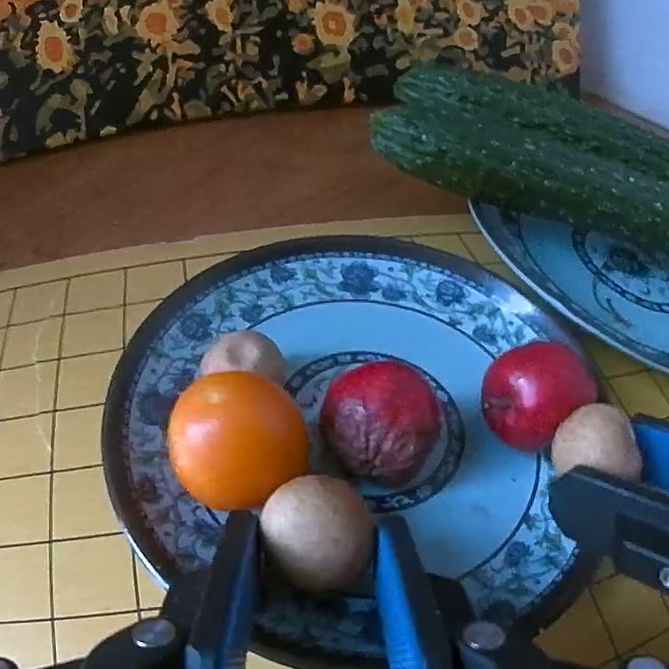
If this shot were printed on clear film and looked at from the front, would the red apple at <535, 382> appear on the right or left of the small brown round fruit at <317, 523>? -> right
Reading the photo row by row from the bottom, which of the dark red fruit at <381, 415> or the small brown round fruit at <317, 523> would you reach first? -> the small brown round fruit
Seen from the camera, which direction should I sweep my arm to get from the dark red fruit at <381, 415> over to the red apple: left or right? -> right
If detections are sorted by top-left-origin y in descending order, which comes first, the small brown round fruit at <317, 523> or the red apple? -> the small brown round fruit
